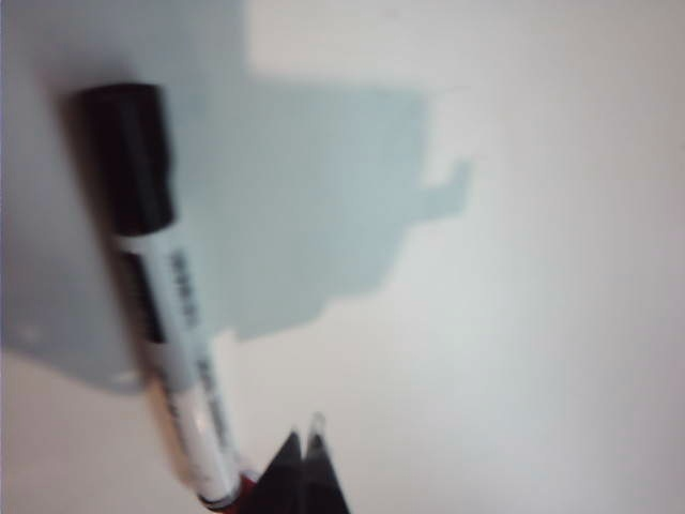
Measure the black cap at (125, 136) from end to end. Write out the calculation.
True size ~ 3.3 cm
Opposite edges: (118, 83), (139, 235)
Apparent size = sqrt((139 - 118)**2 + (235 - 83)**2) = 153 px
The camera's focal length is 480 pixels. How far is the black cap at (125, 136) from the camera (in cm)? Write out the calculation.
Distance = focal length * true size / apparent size = 480 * 3.3 / 153 = 10.4 cm
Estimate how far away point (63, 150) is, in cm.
11.1
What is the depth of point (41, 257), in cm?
12.0
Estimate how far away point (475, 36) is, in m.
0.137
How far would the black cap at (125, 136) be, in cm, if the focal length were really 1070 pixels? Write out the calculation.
Distance = focal length * true size / apparent size = 1070 * 3.3 / 153 = 23.1 cm
